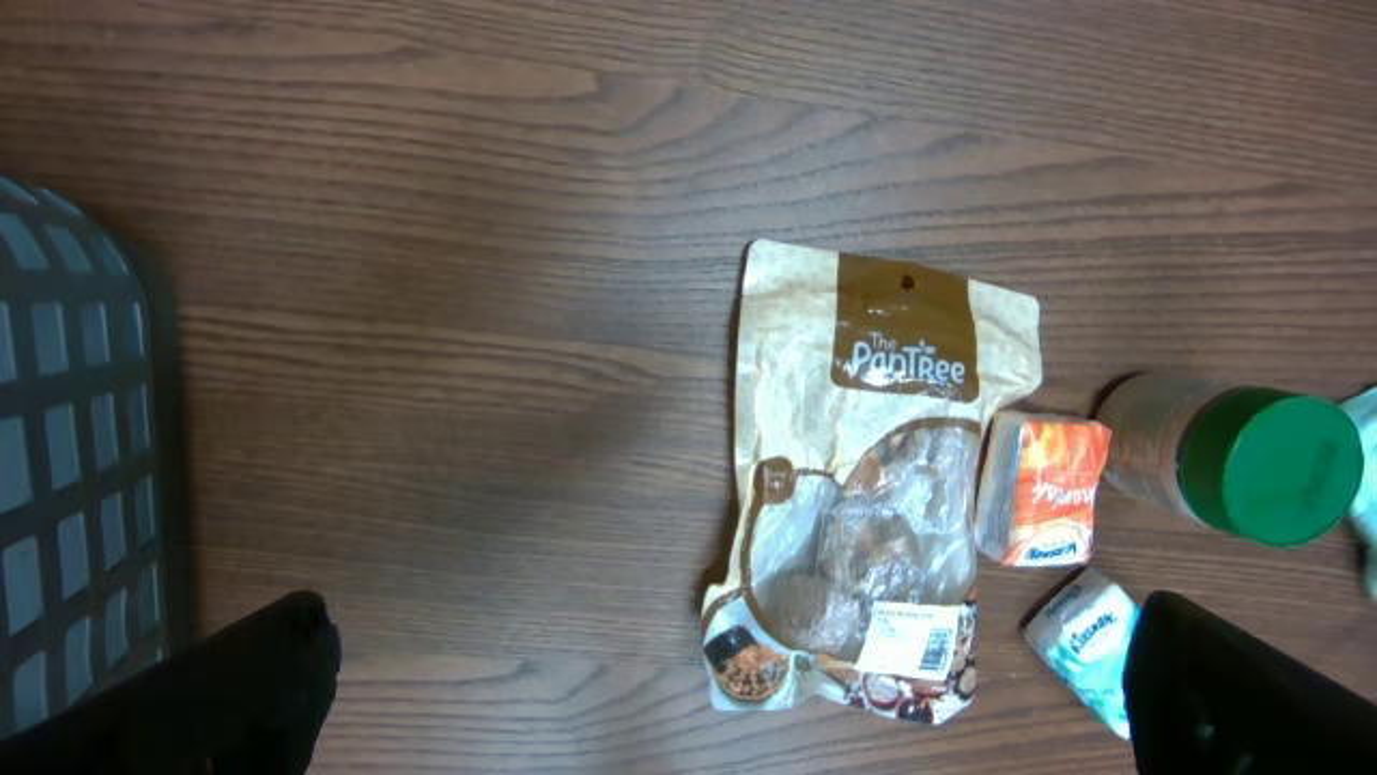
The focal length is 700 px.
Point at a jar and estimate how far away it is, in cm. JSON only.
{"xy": [1240, 455], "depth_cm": 28.6}
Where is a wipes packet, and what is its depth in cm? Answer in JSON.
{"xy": [1079, 631], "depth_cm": 35.6}
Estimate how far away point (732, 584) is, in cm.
33.7
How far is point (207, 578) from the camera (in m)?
0.326
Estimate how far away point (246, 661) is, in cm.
7.4
